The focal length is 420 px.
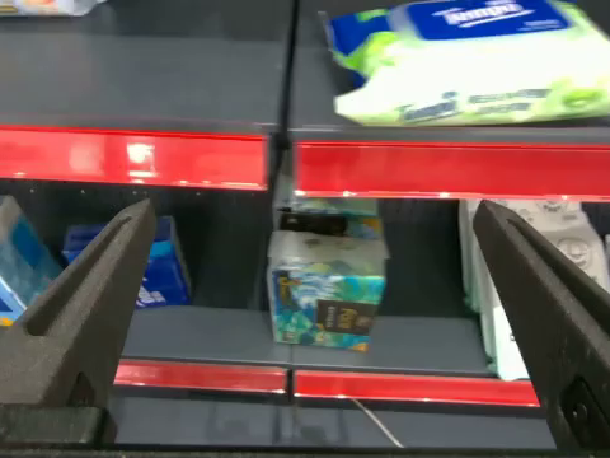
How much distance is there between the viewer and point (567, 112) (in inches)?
11.54

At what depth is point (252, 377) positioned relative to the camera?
61.4 cm

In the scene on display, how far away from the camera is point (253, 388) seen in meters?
0.621

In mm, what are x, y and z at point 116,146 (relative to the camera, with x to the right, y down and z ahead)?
(-135, -59, 296)

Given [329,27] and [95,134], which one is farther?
[329,27]

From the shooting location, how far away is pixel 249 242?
0.748m

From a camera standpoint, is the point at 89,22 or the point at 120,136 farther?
the point at 89,22

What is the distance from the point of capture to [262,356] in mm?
616

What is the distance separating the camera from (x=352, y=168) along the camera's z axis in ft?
0.985

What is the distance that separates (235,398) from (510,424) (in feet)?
1.903

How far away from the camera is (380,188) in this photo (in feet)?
1.002

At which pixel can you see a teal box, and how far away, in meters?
(328,286), 0.496 meters

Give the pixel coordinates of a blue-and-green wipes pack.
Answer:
(491, 57)

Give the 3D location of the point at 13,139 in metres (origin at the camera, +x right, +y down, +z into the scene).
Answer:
(-0.210, -0.065, 0.294)

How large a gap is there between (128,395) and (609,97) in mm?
1010

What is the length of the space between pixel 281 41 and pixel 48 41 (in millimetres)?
218

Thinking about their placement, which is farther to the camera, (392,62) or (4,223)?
(4,223)

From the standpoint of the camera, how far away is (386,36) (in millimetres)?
289

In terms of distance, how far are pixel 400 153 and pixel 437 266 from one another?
1.536ft

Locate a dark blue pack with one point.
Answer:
[155, 260]
